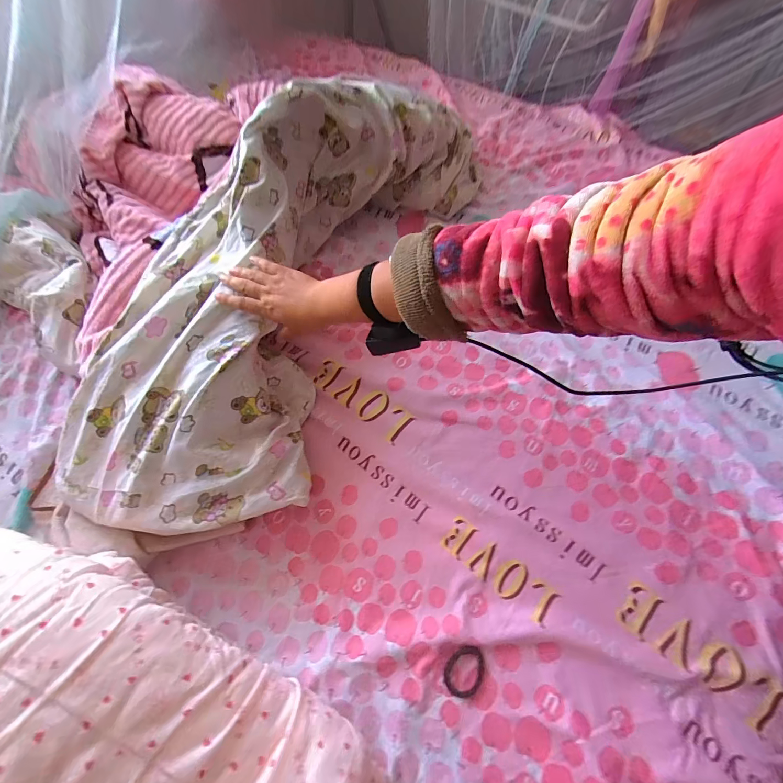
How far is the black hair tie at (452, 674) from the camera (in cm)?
50.4
